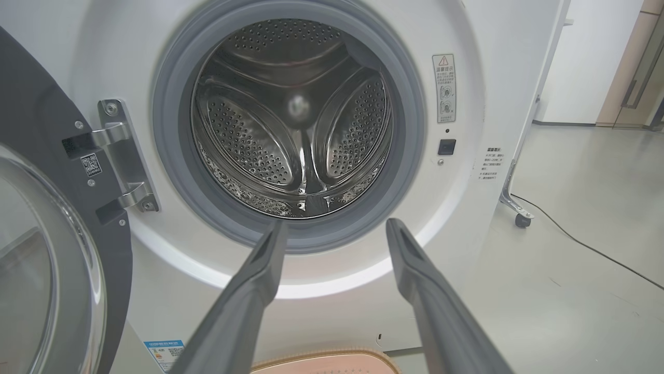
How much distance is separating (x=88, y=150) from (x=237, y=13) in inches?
7.57

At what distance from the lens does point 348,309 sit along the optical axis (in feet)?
1.496

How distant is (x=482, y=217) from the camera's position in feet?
1.241

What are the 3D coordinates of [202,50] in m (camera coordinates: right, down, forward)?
(-0.132, -0.150, 0.251)

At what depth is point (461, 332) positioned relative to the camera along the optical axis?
0.063 metres

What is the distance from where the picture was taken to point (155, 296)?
1.248ft

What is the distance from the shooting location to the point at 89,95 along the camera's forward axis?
0.247m

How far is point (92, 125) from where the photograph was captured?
25.9 centimetres

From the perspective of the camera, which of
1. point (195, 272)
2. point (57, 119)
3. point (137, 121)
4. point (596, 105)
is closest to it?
point (57, 119)

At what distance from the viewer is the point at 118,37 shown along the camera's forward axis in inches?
8.94

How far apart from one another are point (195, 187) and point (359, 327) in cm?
39.1

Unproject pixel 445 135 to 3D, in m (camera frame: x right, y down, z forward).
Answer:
(0.145, -0.081, 0.323)

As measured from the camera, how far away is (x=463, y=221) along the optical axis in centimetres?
38.0

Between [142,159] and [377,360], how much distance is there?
423mm

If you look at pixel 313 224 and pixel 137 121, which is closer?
pixel 137 121

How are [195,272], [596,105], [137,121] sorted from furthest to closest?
[596,105]
[195,272]
[137,121]

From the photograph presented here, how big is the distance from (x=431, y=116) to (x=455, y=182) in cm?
10.0

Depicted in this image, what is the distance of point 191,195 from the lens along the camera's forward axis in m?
0.320

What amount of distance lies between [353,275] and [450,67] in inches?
12.43

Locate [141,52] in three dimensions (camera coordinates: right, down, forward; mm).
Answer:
(-187, -143, 237)

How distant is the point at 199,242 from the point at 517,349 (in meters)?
0.744

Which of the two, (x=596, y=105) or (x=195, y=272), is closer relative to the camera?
(x=195, y=272)

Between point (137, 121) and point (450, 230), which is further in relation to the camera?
point (450, 230)
